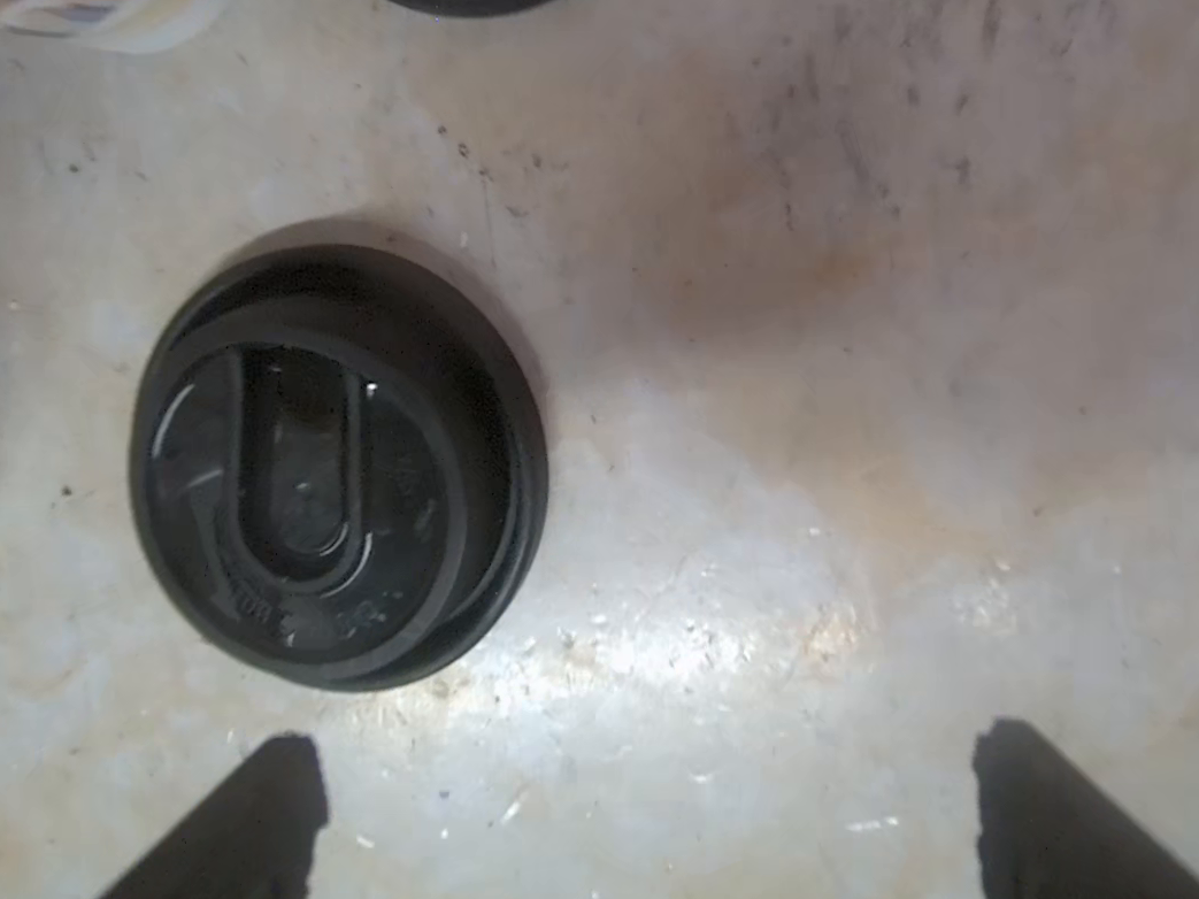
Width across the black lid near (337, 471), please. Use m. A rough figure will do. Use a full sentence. The black lid near (337, 471) has a width of 0.08 m.
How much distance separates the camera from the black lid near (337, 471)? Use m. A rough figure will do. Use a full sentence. The estimated depth of the black lid near (337, 471) from the camera is 0.16 m.
